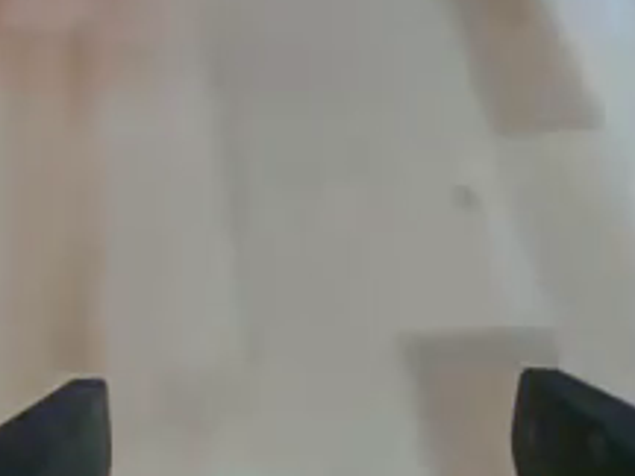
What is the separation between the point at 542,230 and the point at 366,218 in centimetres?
5.7

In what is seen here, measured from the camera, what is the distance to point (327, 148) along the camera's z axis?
331mm

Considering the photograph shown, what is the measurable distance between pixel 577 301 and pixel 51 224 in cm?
16.8

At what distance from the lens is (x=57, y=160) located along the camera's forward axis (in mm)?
320

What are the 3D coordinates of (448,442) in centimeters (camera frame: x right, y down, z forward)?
(3.6, 5.7, 27.1)

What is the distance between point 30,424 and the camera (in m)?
0.09

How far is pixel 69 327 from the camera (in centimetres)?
28.3

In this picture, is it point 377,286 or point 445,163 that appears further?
point 445,163

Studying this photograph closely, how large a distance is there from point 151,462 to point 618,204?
0.17m

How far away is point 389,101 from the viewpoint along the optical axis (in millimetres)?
346

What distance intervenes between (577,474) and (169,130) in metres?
0.26

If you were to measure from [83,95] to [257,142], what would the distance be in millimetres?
66

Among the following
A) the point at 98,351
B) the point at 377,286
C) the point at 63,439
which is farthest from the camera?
the point at 377,286

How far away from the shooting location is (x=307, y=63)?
0.35 metres

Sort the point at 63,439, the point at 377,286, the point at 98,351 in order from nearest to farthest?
the point at 63,439 < the point at 98,351 < the point at 377,286

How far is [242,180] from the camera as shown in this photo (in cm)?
32.0

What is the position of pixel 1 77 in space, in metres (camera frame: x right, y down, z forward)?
(-0.116, -0.059, 0.340)

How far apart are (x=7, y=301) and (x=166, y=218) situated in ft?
0.19

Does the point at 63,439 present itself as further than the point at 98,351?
No

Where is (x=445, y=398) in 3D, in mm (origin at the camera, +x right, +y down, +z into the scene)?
(36, 46, 279)

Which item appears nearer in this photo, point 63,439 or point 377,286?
point 63,439

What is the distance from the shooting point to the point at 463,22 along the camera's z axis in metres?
0.37

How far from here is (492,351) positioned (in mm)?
289
